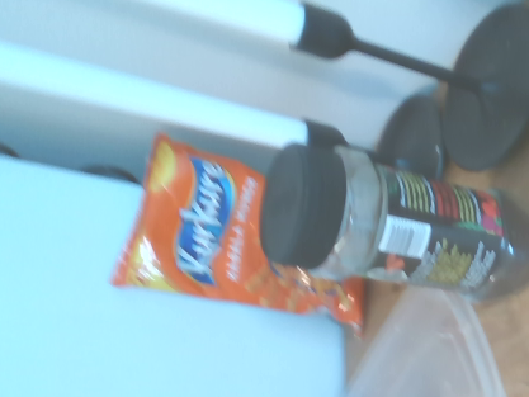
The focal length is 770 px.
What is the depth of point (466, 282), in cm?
43.2
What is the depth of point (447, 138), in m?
0.54
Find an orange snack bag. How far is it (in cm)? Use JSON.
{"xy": [194, 245], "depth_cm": 60.7}
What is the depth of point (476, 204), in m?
0.42
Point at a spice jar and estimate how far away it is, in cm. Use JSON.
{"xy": [344, 214], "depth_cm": 38.2}
